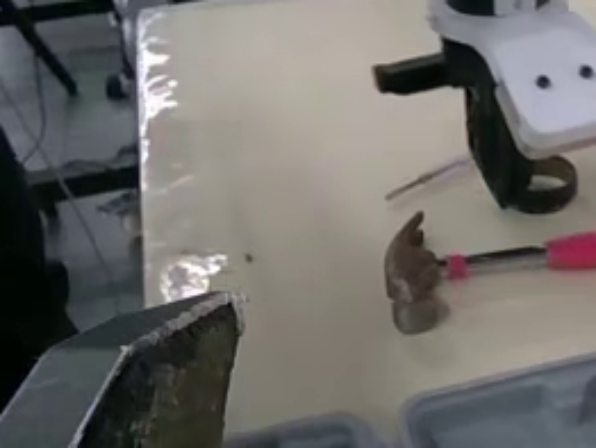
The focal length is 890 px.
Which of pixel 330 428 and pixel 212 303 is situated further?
pixel 330 428

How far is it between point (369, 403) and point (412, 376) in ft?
0.075

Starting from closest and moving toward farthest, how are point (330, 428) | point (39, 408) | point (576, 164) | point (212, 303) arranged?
point (39, 408)
point (212, 303)
point (330, 428)
point (576, 164)

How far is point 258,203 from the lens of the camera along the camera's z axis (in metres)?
0.505

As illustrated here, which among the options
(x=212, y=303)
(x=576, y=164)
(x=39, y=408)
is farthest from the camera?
(x=576, y=164)

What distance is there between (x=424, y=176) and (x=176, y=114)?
0.189 m

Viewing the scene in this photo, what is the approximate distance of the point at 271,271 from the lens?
454 millimetres

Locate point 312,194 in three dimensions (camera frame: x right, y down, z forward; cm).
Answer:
(1.0, -1.7, 50.5)

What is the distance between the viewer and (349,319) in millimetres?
413

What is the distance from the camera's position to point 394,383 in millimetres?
374

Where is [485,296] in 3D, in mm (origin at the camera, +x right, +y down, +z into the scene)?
(87, 33, 407)

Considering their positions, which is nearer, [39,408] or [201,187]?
[39,408]

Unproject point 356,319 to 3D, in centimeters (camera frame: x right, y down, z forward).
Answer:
(2.7, 4.3, 41.2)

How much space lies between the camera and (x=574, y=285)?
0.405 metres

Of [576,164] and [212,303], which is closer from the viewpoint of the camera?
[212,303]

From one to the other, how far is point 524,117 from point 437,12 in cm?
8.0

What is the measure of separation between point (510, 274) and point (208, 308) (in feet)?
1.122

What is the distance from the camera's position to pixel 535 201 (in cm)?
44.9

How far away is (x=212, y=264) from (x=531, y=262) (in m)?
0.160

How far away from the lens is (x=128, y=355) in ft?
0.247

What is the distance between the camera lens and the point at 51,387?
0.073 m

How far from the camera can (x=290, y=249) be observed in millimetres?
466
